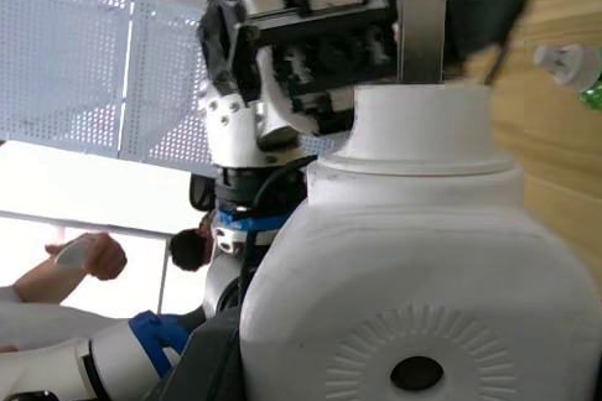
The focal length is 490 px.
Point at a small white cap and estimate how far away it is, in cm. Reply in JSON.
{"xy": [576, 63], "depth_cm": 31.1}
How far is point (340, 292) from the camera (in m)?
0.068
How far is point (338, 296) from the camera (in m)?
0.068
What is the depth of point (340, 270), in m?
0.067
